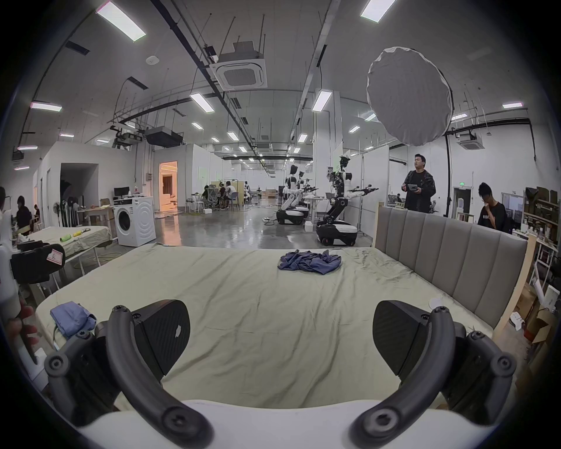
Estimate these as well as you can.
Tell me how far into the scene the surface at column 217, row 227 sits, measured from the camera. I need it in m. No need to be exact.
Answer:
4.0 metres
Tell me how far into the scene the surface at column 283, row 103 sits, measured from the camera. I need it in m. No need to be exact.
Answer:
6.3 metres
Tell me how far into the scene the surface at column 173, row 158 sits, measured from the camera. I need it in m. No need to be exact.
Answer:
6.3 metres
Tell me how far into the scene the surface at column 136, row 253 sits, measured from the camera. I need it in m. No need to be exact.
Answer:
0.9 metres
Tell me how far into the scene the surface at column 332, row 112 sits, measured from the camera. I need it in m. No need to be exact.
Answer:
5.5 metres
